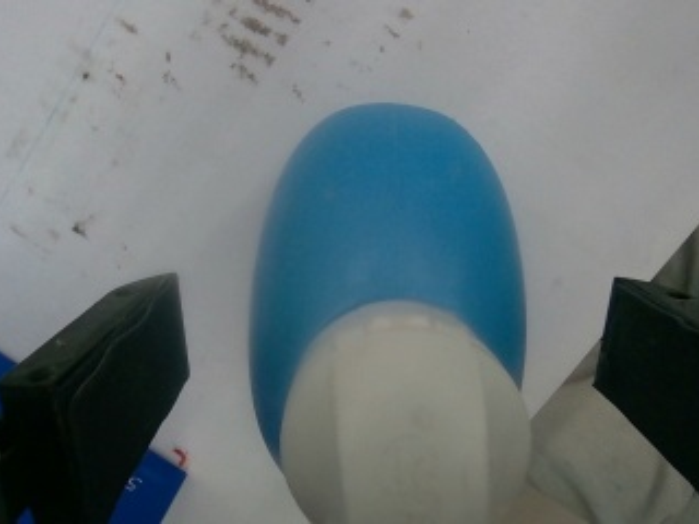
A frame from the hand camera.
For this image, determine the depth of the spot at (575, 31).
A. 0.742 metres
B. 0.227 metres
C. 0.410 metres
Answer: B
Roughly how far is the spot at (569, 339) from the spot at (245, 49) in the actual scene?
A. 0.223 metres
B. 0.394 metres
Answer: A
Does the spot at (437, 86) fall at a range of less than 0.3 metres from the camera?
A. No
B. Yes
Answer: B
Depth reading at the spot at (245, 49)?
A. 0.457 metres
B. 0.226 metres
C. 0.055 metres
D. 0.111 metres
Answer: B
